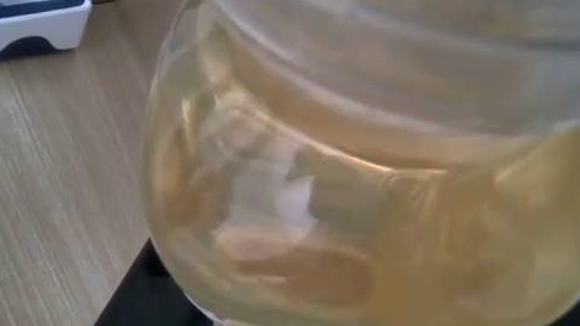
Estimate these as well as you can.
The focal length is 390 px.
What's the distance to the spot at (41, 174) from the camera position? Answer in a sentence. Measured from the camera, the spot at (41, 174) is 33.5cm away.
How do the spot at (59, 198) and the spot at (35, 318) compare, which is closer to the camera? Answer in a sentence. Weighing the spot at (59, 198) against the spot at (35, 318) for camera distance, the nearer is the spot at (35, 318).
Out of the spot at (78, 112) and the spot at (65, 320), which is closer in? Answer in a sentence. In the comparison between the spot at (78, 112) and the spot at (65, 320), the closer to the camera is the spot at (65, 320).
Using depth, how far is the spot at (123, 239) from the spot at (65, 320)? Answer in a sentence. The direct distance between the spot at (123, 239) and the spot at (65, 320) works out to 8.2cm.
